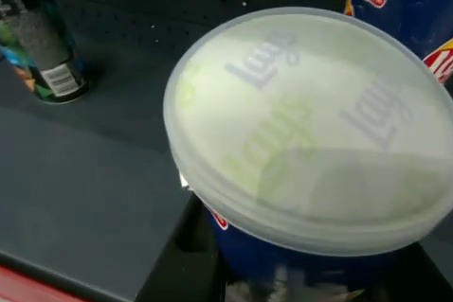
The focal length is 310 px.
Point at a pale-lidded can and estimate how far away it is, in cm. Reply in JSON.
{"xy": [24, 24], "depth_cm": 26.5}
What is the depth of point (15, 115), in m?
0.344
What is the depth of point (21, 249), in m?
0.254
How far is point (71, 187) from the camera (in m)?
0.290
